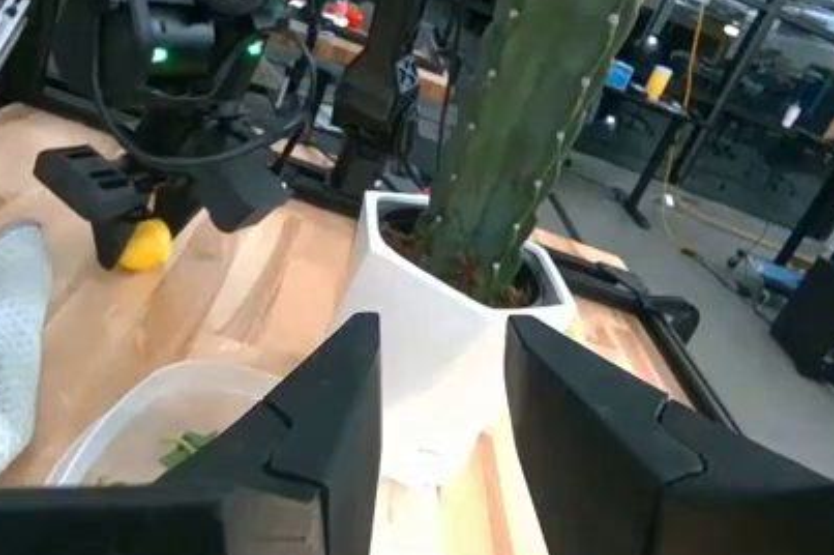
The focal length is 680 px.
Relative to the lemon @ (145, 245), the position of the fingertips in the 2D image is lower.
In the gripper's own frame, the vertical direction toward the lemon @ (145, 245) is down.
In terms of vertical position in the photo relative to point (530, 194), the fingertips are further down.
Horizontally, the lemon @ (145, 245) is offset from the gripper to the left.
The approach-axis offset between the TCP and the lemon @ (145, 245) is 36 cm.
